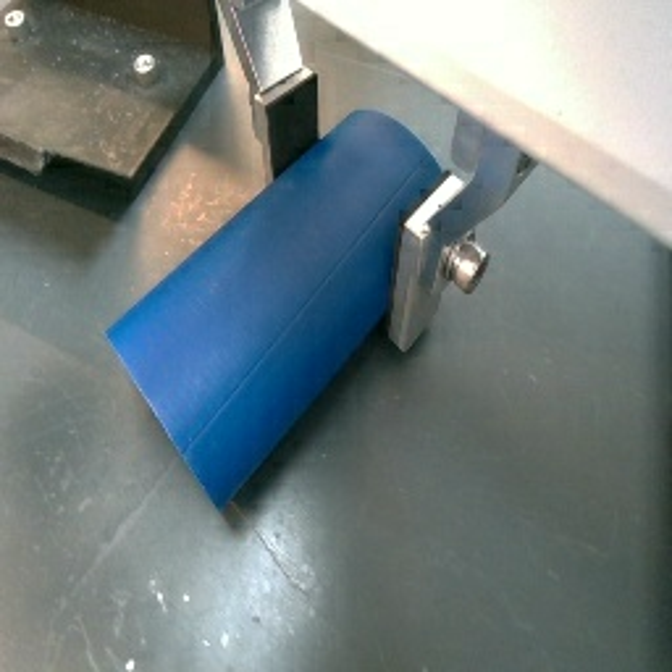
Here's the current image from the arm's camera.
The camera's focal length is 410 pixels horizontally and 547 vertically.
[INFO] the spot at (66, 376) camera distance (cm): 13.7
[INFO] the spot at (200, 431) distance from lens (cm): 9.6
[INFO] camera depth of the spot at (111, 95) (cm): 18.4
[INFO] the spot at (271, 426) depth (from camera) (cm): 10.9
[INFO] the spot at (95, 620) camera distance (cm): 10.9
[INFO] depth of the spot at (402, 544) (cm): 11.6
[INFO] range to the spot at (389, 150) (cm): 12.6
